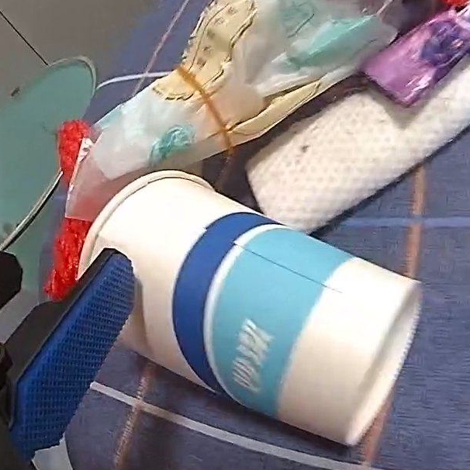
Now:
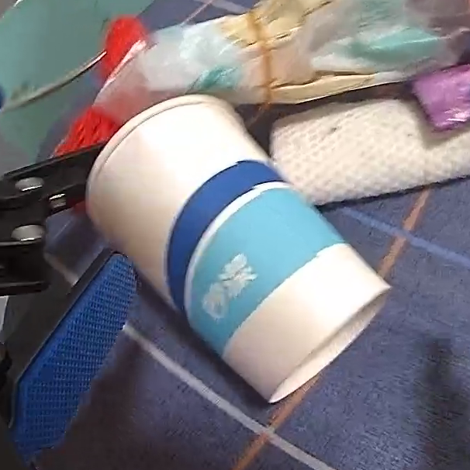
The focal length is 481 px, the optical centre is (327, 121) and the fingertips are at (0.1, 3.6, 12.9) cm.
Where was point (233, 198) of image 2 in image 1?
[220, 261]
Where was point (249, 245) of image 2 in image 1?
[254, 303]
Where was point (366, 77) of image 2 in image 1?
[315, 84]
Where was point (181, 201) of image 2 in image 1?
[171, 283]
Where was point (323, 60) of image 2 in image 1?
[267, 84]
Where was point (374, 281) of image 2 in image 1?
[399, 283]
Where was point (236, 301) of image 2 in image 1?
[265, 367]
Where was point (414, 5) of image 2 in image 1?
out of view
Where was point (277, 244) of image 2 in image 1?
[283, 291]
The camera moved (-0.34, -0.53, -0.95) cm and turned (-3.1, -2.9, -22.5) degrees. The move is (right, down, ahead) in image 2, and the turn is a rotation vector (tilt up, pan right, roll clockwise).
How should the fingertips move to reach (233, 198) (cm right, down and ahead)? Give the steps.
Same point in image 1: (220, 261)
Lens distortion: too large to triangulate
Estimated depth ≈ 13.2 cm
Right of the camera = (x − centre x) × depth / focal length = (233 − 327) × 13.2 / 481 = -2.6 cm
Down from the camera = (y − centre y) × depth / focal length = (198 − 121) × 13.2 / 481 = 2.1 cm
Offset = (right, down, depth) − fingertips = (-2.6, 2.1, 13.2) − (0.1, 3.6, 12.9) = (-2.7, -1.5, 0.3) cm
Between the fingers? maybe
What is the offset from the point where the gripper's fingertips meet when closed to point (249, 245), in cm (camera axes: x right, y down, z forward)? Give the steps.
Same point in image 1: (254, 303)
Lens distortion: too large to triangulate
Estimated depth ≈ 12.4 cm
Right of the camera = (x − centre x) × depth / focal length = (249 − 327) × 12.4 / 481 = -2.0 cm
Down from the camera = (y − centre y) × depth / focal length = (245 − 121) × 12.4 / 481 = 3.2 cm
Offset = (right, down, depth) − fingertips = (-2.0, 3.2, 12.4) − (0.1, 3.6, 12.9) = (-2.1, -0.4, -0.5) cm
Between the fingers? maybe
